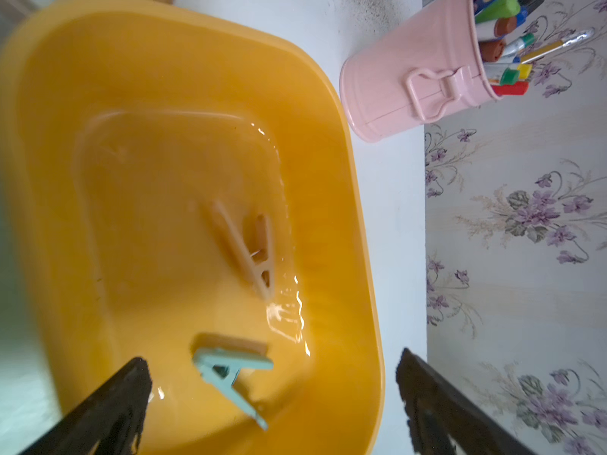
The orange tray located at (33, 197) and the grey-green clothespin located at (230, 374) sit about 14.1 cm from each other.
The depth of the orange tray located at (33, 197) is 7.1 cm.
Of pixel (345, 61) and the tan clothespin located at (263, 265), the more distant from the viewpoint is pixel (345, 61).
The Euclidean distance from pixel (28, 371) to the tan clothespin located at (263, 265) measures 13.3 cm.
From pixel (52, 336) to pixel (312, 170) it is 15.5 cm.
